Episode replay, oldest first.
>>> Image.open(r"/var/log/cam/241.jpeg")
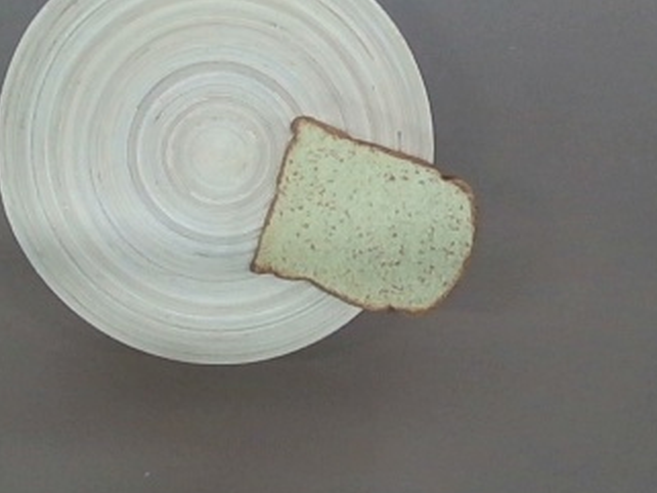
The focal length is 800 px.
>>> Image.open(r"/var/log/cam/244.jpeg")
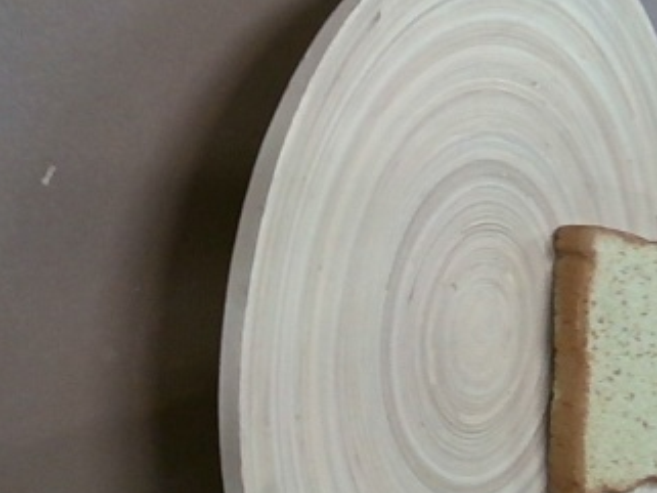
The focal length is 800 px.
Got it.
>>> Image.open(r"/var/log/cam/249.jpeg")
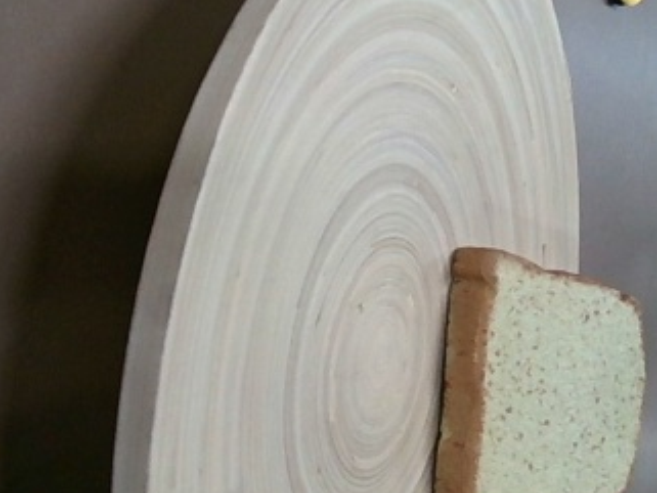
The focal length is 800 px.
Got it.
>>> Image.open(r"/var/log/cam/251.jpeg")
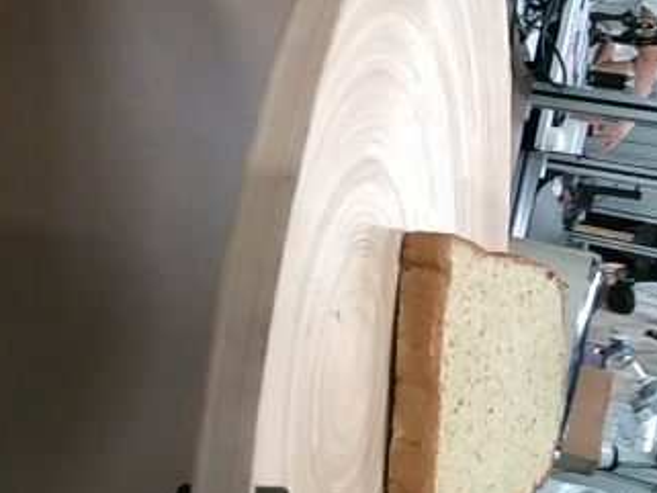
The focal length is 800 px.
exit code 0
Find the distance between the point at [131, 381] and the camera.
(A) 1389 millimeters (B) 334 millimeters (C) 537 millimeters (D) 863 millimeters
(B) 334 millimeters
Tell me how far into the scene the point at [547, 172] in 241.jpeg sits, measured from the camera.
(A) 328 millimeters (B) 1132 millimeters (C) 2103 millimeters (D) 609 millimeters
(D) 609 millimeters
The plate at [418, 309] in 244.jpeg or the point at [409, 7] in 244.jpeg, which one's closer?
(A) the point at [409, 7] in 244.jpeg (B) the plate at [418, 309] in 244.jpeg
(A) the point at [409, 7] in 244.jpeg
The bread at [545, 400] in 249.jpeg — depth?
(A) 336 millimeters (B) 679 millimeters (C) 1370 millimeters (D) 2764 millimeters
(A) 336 millimeters
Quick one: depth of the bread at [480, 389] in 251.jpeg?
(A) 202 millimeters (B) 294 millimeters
(B) 294 millimeters
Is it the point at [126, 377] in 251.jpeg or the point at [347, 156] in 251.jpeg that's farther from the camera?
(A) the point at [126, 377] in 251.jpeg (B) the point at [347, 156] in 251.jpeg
(A) the point at [126, 377] in 251.jpeg
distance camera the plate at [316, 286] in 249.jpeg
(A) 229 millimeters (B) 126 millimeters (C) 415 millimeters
(A) 229 millimeters
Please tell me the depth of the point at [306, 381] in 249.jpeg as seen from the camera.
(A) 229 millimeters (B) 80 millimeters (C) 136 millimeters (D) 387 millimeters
(A) 229 millimeters
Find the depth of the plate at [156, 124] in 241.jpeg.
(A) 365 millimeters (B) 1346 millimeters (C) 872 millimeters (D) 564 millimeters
(D) 564 millimeters
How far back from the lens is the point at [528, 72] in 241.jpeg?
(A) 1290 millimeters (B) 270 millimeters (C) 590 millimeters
(C) 590 millimeters
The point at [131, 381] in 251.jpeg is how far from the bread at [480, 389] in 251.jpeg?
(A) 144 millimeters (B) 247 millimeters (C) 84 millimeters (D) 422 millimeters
(A) 144 millimeters
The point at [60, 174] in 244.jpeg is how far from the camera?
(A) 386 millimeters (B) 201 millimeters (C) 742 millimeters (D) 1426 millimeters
(B) 201 millimeters
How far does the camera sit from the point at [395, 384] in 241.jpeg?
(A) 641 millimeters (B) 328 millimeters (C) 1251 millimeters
(A) 641 millimeters
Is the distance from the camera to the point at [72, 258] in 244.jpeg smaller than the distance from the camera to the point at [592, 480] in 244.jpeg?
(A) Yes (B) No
(A) Yes
